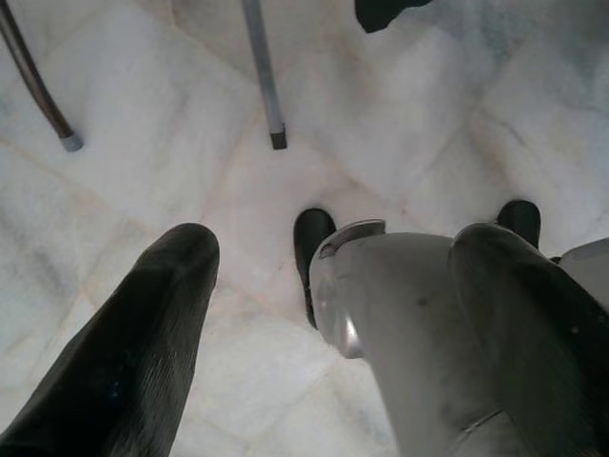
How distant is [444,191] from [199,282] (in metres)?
0.57

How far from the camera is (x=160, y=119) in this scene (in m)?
0.57

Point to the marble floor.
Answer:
(143, 123)

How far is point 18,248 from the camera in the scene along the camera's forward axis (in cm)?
59.6

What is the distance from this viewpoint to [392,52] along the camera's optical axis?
0.57m

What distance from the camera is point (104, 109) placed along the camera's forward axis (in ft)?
1.87

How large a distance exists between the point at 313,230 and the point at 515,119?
36.1cm

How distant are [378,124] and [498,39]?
0.22 meters

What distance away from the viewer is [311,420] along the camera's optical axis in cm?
63.9

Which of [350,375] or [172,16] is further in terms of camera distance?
[350,375]

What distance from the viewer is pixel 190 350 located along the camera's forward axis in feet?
0.26

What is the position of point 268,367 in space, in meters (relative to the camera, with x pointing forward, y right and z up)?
(0.626, -0.061, -0.226)

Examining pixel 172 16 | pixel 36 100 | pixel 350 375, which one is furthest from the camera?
pixel 350 375

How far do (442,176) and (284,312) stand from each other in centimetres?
33.2

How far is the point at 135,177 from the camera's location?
0.58 metres

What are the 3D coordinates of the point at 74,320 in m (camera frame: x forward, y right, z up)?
(0.612, -0.375, -0.147)

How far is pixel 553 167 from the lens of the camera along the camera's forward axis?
1.968 ft

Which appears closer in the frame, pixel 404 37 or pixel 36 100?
pixel 36 100
